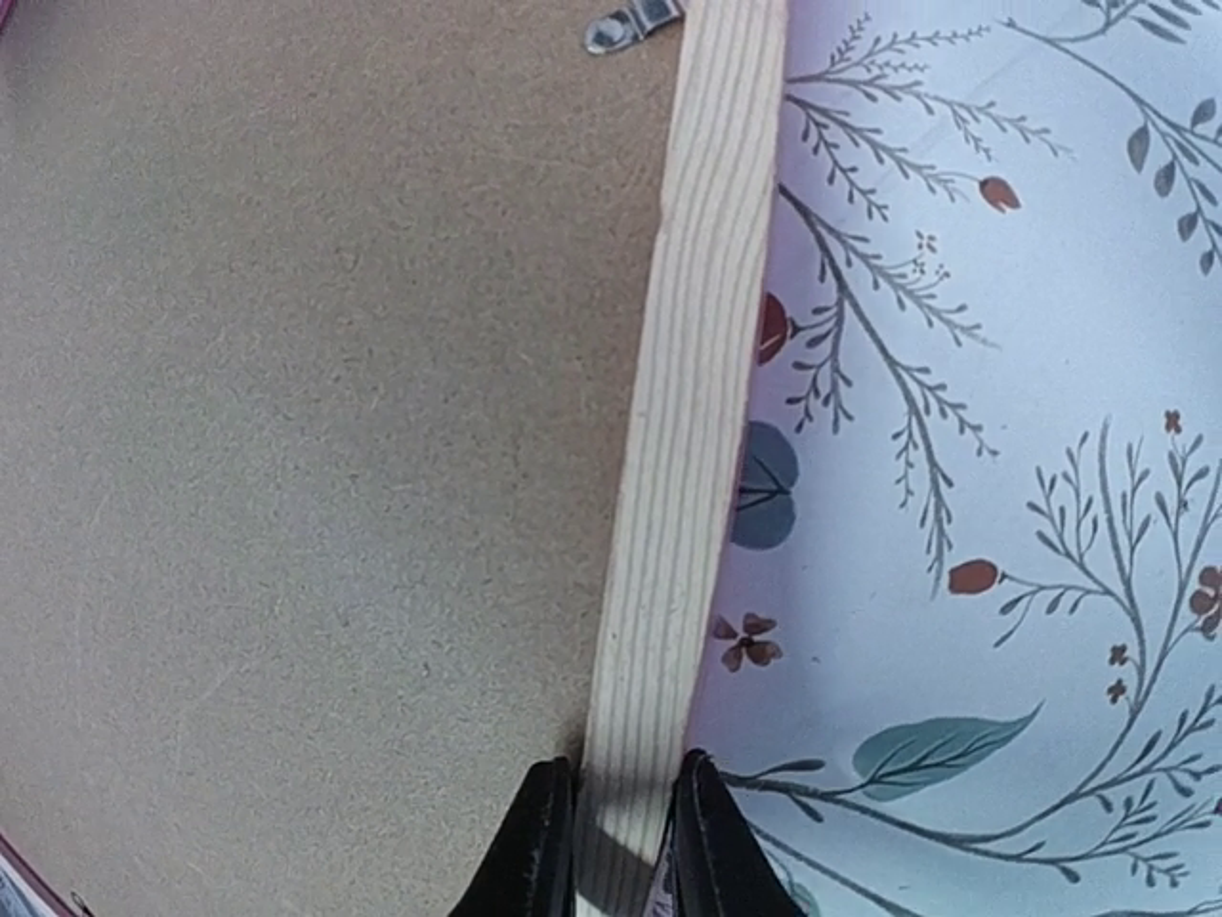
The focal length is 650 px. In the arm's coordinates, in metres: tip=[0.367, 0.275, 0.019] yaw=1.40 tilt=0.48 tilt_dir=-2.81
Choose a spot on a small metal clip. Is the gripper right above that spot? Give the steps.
Small metal clip: at (625, 27)
Going straight down, the gripper lands at: (623, 788)
Offset right in the image ~ 0.003 m
Offset up in the image ~ 0.124 m
Image right, in the arm's axes = (cos(yaw), sin(yaw)) = (cos(1.40), sin(1.40)) = (0.170, 0.985)
Image up, in the arm's axes = (-sin(yaw), cos(yaw)) = (-0.985, 0.170)
Move = offset right * image right + offset up * image up = 0.003 * (0.170, 0.985) + 0.124 * (-0.985, 0.170) = (-0.122, 0.024) m
Target = tip + move = (0.367, 0.275) + (-0.122, 0.024) = (0.245, 0.299) m
Length of the move = sqrt((-0.122)**2 + 0.024**2) = 0.124 m
Lined up (within 0.02 m)? 0.124 >= 0.02, so no
